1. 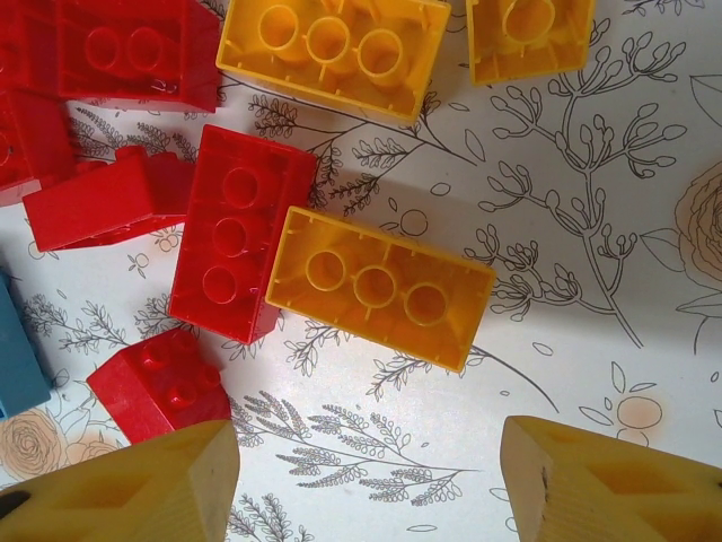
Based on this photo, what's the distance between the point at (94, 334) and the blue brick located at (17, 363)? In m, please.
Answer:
0.031 metres
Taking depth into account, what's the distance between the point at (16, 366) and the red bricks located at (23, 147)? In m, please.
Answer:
0.089 metres
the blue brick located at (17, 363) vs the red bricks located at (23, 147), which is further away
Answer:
The blue brick
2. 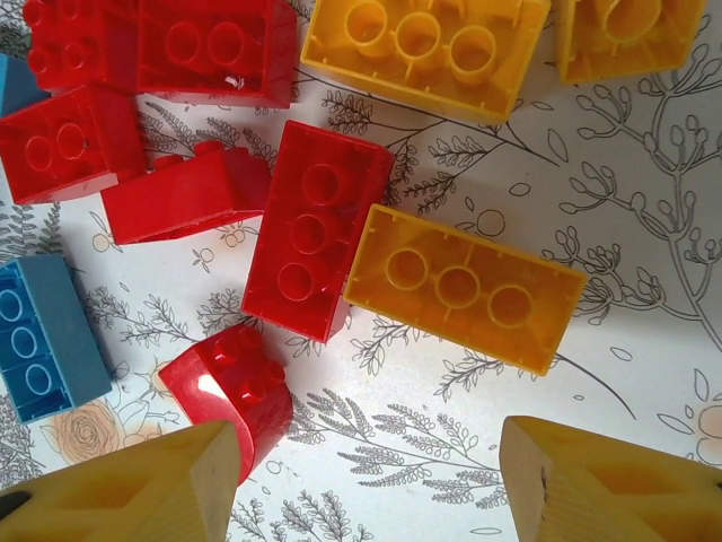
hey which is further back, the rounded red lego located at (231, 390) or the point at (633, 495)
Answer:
The rounded red lego located at (231, 390)
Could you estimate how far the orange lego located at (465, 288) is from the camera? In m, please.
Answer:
0.132 metres
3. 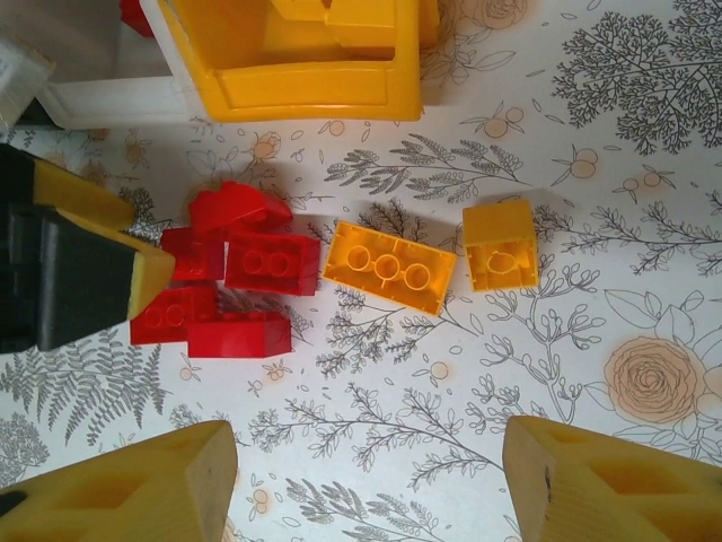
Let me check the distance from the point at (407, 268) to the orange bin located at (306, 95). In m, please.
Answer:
0.102 metres
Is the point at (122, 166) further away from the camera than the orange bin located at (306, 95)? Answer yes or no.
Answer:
Yes
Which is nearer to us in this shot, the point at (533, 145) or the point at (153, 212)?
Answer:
The point at (533, 145)
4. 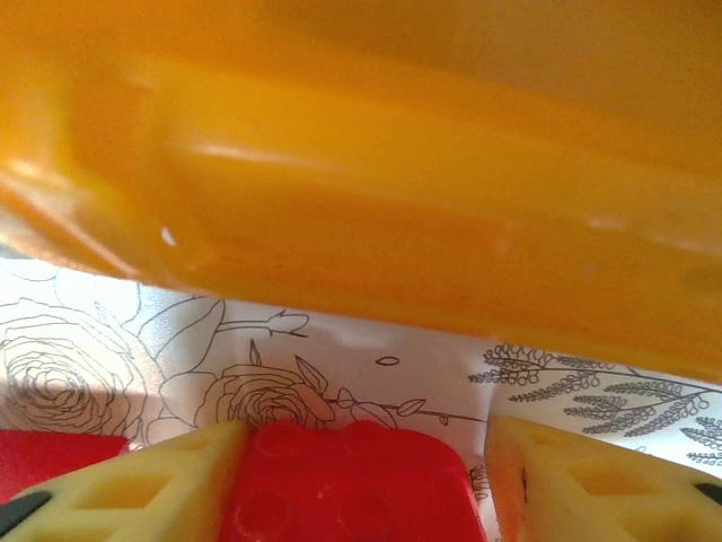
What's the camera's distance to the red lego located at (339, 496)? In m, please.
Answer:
0.077 metres
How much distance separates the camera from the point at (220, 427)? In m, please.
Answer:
0.085 metres
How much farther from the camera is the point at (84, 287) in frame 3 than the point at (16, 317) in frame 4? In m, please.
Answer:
0.110 metres
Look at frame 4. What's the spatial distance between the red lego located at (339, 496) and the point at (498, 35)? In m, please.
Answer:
0.078 metres
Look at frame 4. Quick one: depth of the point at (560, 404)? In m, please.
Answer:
0.090 metres
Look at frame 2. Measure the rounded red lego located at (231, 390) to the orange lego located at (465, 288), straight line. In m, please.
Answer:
0.083 metres
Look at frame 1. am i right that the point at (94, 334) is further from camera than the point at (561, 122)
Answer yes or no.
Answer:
Yes
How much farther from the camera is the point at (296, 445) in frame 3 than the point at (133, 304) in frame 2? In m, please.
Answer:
0.065 metres
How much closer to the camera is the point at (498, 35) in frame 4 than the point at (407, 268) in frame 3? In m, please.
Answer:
0.155 metres
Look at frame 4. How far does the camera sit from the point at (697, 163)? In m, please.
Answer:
0.070 metres
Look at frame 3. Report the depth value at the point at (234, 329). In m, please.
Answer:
0.233 metres
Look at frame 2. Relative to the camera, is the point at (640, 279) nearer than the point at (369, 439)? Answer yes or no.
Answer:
Yes
